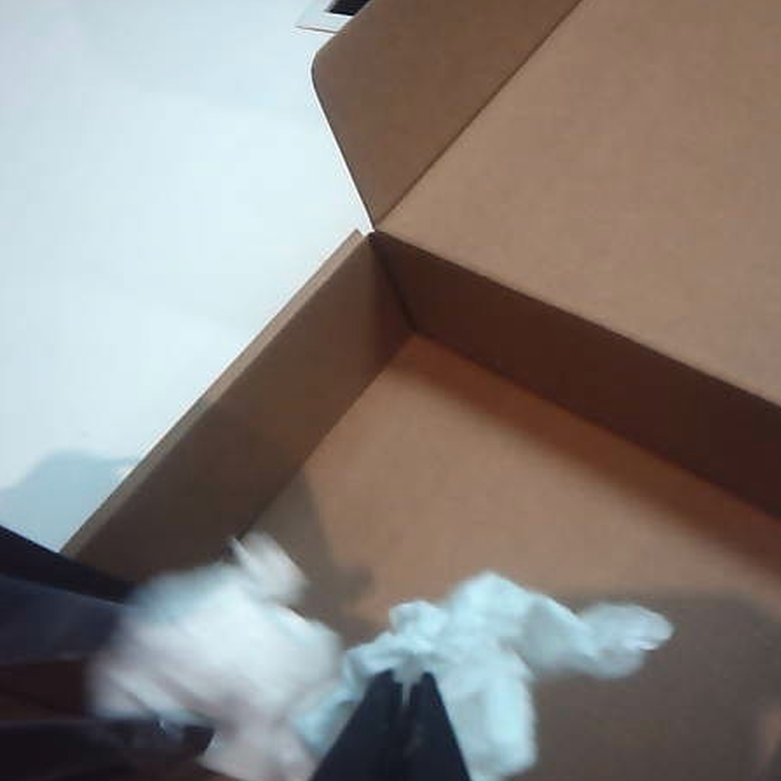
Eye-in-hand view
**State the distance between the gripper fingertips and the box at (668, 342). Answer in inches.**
6.2 in

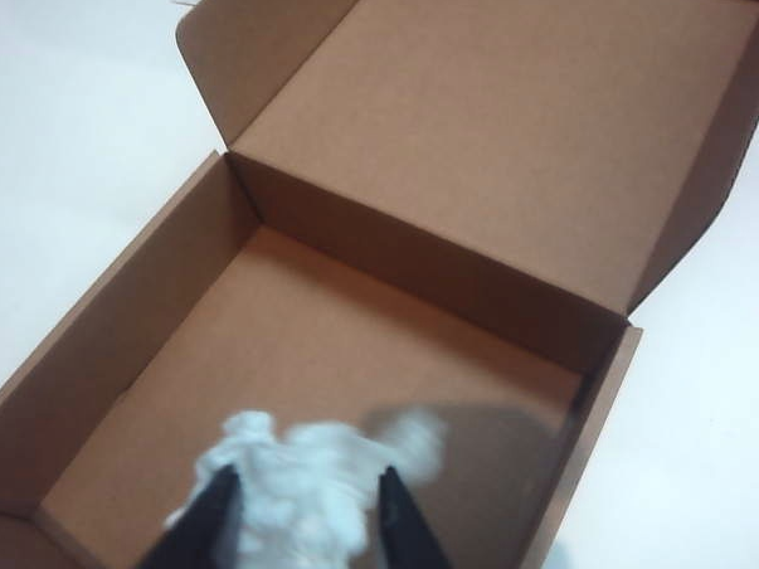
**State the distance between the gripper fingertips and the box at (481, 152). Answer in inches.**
7.3 in

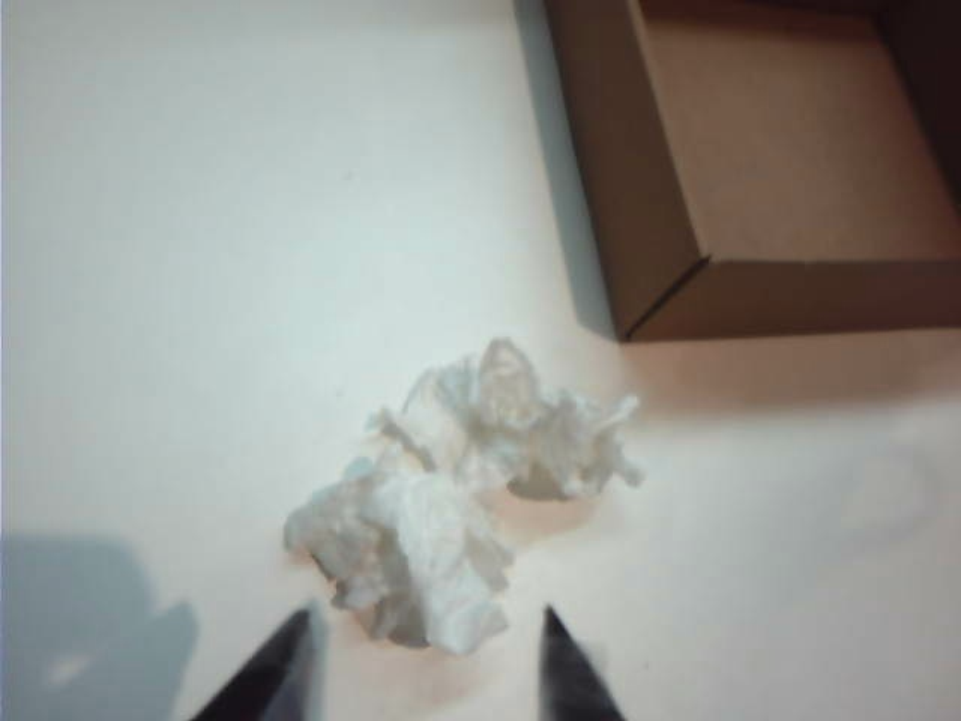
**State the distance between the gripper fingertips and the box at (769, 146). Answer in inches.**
11.8 in

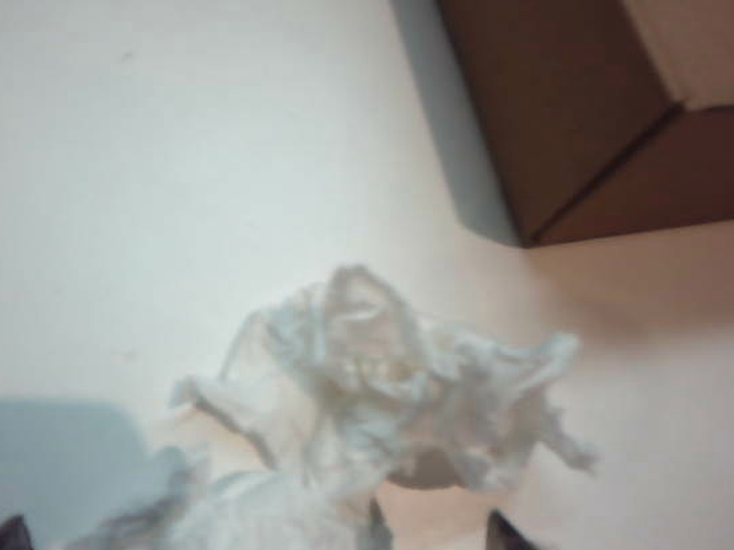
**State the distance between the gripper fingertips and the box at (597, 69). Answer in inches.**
4.5 in

